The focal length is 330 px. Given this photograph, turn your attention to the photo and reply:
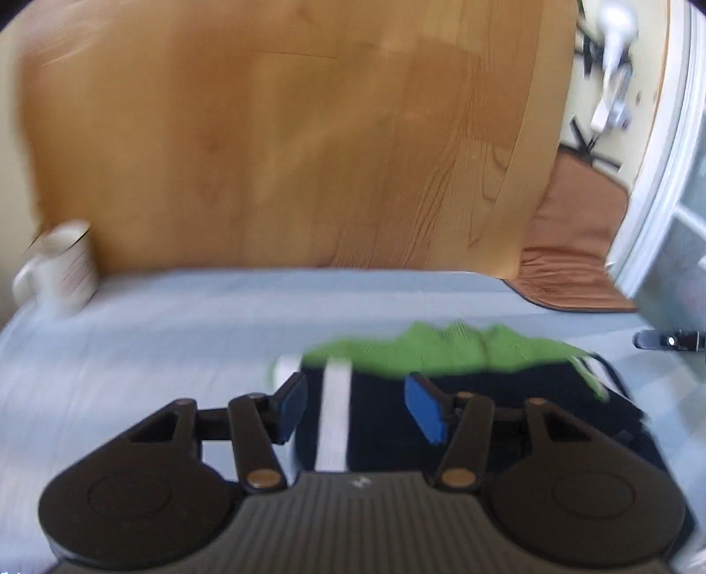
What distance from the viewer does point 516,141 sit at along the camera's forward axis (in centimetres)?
39.9

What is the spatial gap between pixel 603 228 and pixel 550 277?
0.693ft

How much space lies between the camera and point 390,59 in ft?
0.995

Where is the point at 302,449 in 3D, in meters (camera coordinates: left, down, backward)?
(0.044, 0.109, -0.229)

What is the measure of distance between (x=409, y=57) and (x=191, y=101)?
253 millimetres

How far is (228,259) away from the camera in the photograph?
1.347ft

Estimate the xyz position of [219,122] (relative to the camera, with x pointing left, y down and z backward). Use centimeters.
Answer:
(15.4, -19.9, -29.5)

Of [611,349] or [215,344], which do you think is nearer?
[215,344]

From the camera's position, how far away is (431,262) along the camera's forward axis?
513mm

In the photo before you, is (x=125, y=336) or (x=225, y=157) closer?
(x=125, y=336)

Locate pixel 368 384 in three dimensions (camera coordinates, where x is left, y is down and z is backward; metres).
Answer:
(-0.007, 0.070, -0.285)

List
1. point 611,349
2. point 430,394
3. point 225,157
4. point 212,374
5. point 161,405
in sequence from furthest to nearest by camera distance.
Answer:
point 611,349
point 225,157
point 212,374
point 161,405
point 430,394

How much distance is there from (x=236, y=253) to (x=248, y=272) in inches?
1.19

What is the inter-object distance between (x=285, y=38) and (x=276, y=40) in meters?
0.010

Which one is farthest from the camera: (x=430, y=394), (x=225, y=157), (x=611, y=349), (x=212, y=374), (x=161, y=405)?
(x=611, y=349)

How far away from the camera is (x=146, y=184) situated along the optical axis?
306mm

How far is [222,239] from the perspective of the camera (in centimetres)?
38.9

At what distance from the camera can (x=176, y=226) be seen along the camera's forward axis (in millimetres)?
355

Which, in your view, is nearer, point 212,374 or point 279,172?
point 212,374

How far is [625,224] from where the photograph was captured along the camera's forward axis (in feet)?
1.920

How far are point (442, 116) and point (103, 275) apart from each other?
50.6 cm

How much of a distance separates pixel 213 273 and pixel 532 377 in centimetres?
41.4

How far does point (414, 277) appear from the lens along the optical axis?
19.02 inches
